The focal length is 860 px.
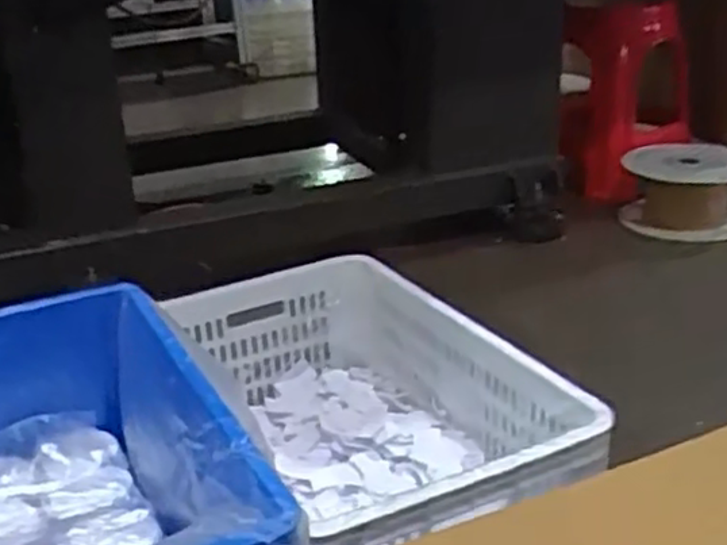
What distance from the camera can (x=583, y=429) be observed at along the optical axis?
841mm

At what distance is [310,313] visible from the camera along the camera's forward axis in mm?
1258

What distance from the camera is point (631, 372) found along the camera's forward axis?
171.8 centimetres

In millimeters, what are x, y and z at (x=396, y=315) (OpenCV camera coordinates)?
(44, 59, 1188)

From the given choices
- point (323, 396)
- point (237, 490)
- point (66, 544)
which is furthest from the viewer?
point (323, 396)

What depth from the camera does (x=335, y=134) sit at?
244.8 centimetres

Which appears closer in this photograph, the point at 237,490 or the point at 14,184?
the point at 237,490

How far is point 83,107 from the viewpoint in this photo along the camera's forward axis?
222.5 centimetres

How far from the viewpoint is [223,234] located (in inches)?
73.25

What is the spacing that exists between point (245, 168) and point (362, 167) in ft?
1.11

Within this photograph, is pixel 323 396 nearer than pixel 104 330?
No

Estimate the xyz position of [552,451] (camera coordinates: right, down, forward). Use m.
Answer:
(0.173, 0.164, 0.819)

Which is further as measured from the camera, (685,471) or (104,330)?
(104,330)

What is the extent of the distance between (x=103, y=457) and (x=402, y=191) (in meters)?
1.00

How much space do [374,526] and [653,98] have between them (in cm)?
153.5

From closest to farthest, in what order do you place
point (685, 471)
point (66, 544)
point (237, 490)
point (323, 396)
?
1. point (685, 471)
2. point (237, 490)
3. point (66, 544)
4. point (323, 396)

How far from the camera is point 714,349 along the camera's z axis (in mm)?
1685

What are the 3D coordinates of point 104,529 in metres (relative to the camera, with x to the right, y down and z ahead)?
(-0.275, 0.273, 0.911)

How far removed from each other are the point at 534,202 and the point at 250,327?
2.648ft

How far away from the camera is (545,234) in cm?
189.4

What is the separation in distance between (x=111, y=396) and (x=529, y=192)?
1.03m

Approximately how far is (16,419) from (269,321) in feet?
1.21

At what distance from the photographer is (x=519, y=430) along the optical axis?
0.97 meters
